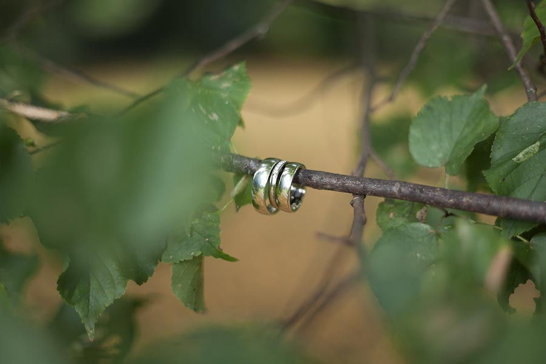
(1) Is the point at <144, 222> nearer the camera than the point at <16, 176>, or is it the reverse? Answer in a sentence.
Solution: In the depth comparison of the point at <144, 222> and the point at <16, 176>, the closer one is the point at <144, 222>.
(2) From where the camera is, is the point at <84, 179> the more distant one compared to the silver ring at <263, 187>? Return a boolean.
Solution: False
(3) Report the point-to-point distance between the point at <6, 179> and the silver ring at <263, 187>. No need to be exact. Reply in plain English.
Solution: Straight-line distance, the point at <6, 179> to the silver ring at <263, 187>: 9 centimetres.
